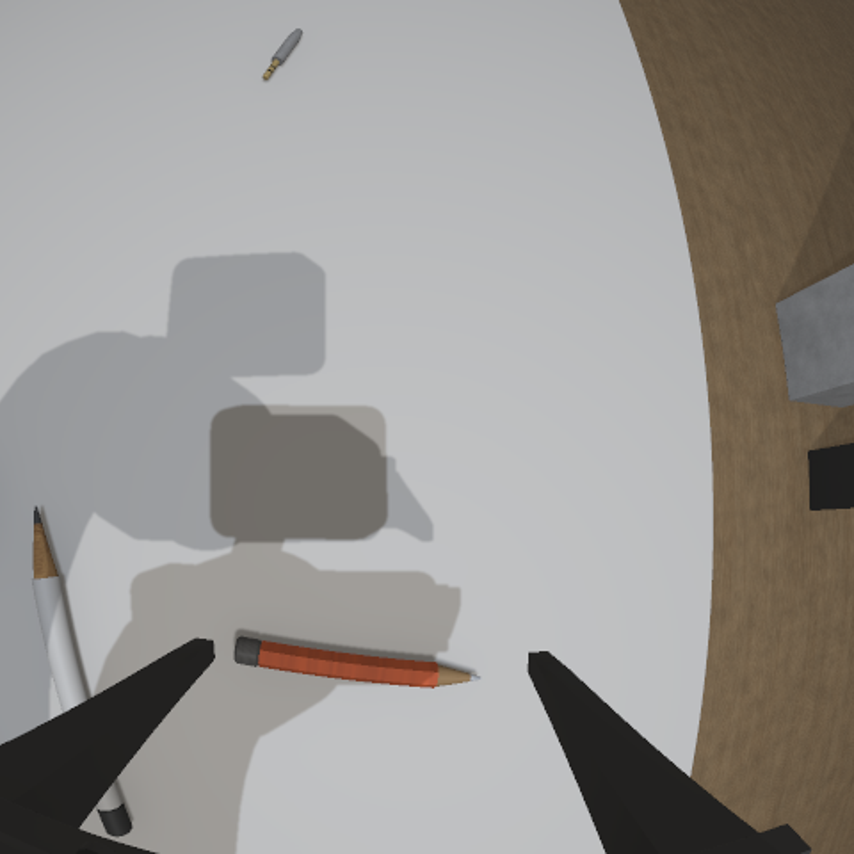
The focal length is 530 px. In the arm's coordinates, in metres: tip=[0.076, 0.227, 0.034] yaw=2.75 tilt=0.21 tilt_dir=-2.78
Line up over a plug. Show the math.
Plug: pixel (283, 52)
Going straight down, the gripper lands at: (353, 602)
Offset right in the image ≈ -0.049 m
Offset up in the image ≈ 0.258 m
Image right, in the arm's axes = (cos(yaw), sin(yaw)) = (cos(2.75), sin(2.75)) = (-0.924, 0.382)
Image up, in the arm's axes = (-sin(yaw), cos(yaw)) = (-0.382, -0.924)
Move = offset right · image right + offset up · image up = -0.049 · (-0.924, 0.382) + 0.258 · (-0.382, -0.924) = (-0.053, -0.257) m
Goal = tip + move = (0.076, 0.227) + (-0.053, -0.257) = (0.023, -0.030) m
Length of the move = √((-0.053)² + (-0.257)²) = 0.262 m
Lined up before moving (within 0.02 m)? 0.262 ≥ 0.02, so no
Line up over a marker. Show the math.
Marker: pixel (66, 660)
Going straight down, the gripper lands at: (353, 602)
Offset right in the image ≈ -0.113 m
Offset up in the image ≈ -0.029 m
Image right, in the arm's axes = (cos(yaw), sin(yaw)) = (cos(2.75), sin(2.75)) = (-0.924, 0.382)
Image up, in the arm's axes = (-sin(yaw), cos(yaw)) = (-0.382, -0.924)
Move = offset right · image right + offset up · image up = -0.113 · (-0.924, 0.382) + (-0.029) · (-0.382, -0.924) = (0.115, -0.016) m
Goal = tip + move = (0.076, 0.227) + (0.115, -0.016) = (0.191, 0.211) m
Length of the move = √(0.115² + (-0.016)²) = 0.116 m
Lined up before moving (within 0.02 m)? 0.116 ≥ 0.02, so no
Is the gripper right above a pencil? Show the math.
Pencil: pixel (346, 664)
Going straight down, the gripper lands at: (353, 602)
Offset right in the image ≈ -0.003 m
Offset up in the image ≈ -0.022 m
Image right, in the arm's axes = (cos(yaw), sin(yaw)) = (cos(2.75), sin(2.75)) = (-0.924, 0.382)
Image up, in the arm's axes = (-sin(yaw), cos(yaw)) = (-0.382, -0.924)
Move = offset right · image right + offset up · image up = -0.003 · (-0.924, 0.382) + (-0.022) · (-0.382, -0.924) = (0.011, 0.019) m
Goal = tip + move = (0.076, 0.227) + (0.011, 0.019) = (0.087, 0.246) m
Length of the move = √(0.011² + 0.019²) = 0.022 m
Lined up (within 0.02 m)? 0.022 ≥ 0.02, so no
